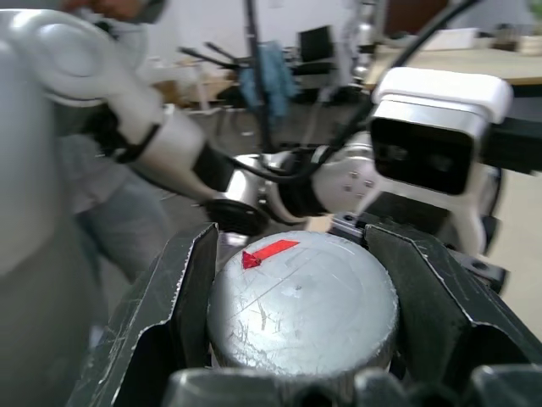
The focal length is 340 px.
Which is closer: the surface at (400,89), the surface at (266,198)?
The surface at (400,89) is the nearer one.
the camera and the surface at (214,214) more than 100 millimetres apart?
Yes
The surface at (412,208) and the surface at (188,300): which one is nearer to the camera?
The closer one is the surface at (188,300).
